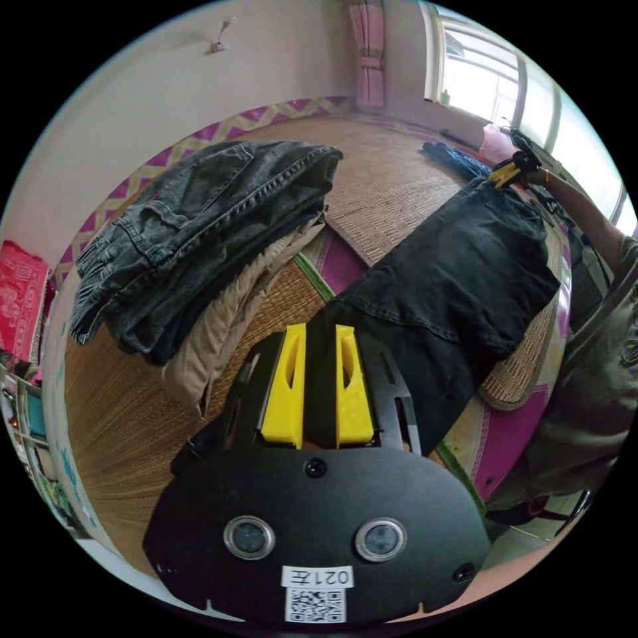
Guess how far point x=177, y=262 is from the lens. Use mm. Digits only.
148
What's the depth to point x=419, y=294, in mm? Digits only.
264
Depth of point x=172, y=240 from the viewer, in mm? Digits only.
135
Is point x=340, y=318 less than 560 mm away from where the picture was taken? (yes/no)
yes
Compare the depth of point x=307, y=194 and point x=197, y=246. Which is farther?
point x=307, y=194
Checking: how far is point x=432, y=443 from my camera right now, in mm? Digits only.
174
